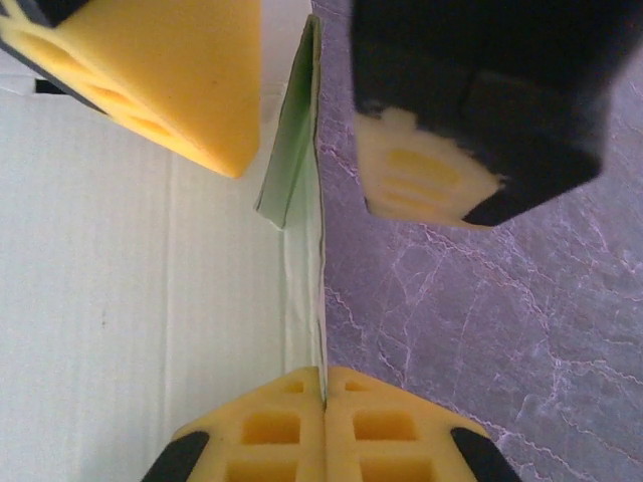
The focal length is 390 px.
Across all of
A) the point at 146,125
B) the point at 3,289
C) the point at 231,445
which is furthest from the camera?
the point at 3,289

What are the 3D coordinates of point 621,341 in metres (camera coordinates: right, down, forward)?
(0.149, 0.052, 0.196)

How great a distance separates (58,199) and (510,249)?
7.08 inches

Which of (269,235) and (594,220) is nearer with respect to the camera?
(269,235)

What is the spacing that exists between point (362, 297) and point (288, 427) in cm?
8.1

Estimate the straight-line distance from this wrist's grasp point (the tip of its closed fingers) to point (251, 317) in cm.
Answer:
4.7

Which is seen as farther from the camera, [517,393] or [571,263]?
[571,263]

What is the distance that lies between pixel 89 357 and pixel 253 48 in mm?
98

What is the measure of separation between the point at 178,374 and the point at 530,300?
6.00 inches

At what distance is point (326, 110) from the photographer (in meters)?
0.16

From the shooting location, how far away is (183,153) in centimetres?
9.8

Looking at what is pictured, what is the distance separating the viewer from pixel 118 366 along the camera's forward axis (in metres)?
0.12

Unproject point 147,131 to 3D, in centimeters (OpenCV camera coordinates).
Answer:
(-4.1, -2.5, 9.0)

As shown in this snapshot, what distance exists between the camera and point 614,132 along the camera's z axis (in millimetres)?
231

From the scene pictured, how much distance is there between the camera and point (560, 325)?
0.600 feet

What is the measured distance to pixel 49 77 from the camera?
75 millimetres

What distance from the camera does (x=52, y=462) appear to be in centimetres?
10.6

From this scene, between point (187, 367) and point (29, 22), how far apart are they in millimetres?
99

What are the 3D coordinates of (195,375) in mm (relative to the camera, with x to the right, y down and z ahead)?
(-41, 43, 123)

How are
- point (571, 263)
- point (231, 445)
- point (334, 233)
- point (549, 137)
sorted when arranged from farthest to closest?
point (571, 263), point (334, 233), point (231, 445), point (549, 137)

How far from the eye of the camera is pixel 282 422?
0.07 meters

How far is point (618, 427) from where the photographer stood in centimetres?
18.3

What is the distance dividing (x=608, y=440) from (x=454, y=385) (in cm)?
8.9

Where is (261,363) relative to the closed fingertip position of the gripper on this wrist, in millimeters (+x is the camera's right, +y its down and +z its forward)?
(-22, 6, 37)

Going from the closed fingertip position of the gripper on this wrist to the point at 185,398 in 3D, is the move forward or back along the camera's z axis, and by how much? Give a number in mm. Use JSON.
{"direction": "forward", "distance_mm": 27}

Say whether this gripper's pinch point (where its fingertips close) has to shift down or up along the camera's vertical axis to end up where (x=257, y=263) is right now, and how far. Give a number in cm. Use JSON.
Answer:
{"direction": "up", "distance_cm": 2.6}

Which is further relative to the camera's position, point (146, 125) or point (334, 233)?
point (334, 233)
